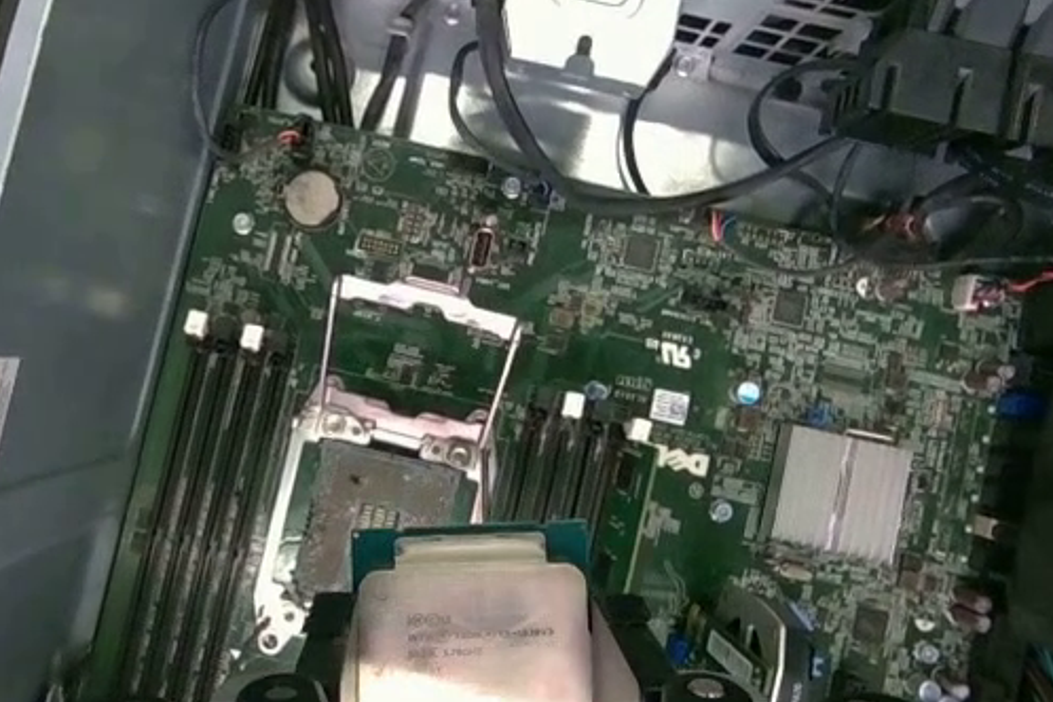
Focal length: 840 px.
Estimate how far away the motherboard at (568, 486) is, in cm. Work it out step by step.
Physical size: about 30.1 cm
Endpoints: (156, 394), (964, 576)
Apparent size = sqrt((964 - 156)^2 + (576 - 394)^2) = 828 px
Distance = focal length * physical size / apparent size = 840 * 30.1 / 828 = 30.5 cm
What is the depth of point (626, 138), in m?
0.317
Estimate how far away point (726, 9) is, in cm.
28.7
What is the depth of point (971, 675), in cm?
29.6
